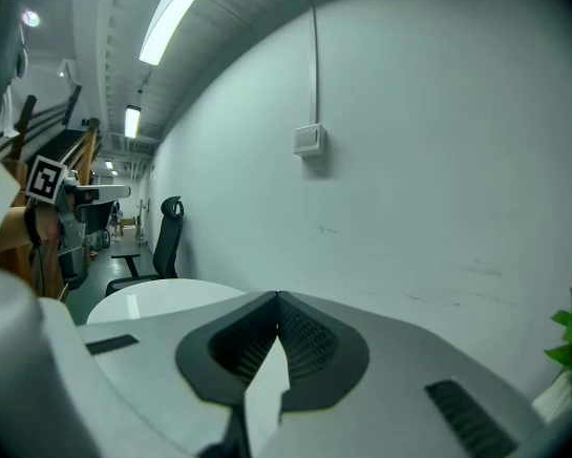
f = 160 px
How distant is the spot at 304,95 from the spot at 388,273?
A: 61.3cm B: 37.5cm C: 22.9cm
A
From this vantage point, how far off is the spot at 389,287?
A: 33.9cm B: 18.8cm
A
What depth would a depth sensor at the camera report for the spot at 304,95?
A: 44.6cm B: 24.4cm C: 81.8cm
A
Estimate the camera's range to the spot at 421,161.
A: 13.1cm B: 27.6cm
B
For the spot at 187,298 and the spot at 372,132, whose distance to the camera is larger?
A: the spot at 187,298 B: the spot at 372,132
A
